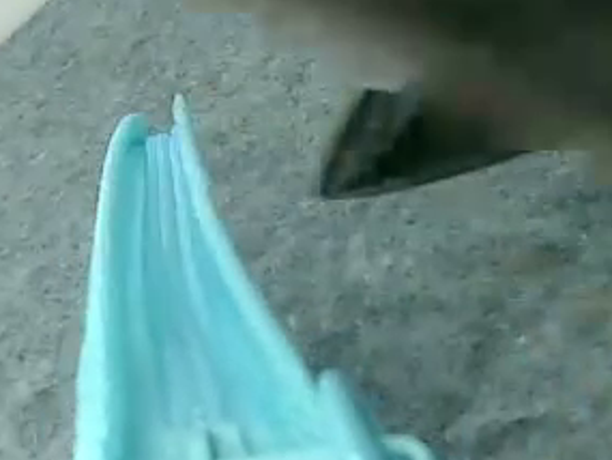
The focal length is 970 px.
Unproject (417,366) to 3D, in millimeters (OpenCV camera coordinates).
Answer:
(33, 41, 294)

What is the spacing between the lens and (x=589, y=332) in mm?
284

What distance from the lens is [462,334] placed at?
0.974 feet

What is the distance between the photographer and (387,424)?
0.935ft

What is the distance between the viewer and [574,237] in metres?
0.307

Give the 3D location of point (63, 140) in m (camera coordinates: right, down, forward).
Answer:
(-0.109, -0.041, 0.433)

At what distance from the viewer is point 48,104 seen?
1.490 feet

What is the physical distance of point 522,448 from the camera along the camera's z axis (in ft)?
0.878

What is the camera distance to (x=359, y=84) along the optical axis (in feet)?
1.261

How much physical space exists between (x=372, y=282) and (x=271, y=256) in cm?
4.1

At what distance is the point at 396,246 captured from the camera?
327 mm

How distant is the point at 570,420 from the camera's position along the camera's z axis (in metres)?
0.269

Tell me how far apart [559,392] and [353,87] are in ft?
0.514

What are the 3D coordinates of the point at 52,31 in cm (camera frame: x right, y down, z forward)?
(-12.9, -10.1, 49.4)
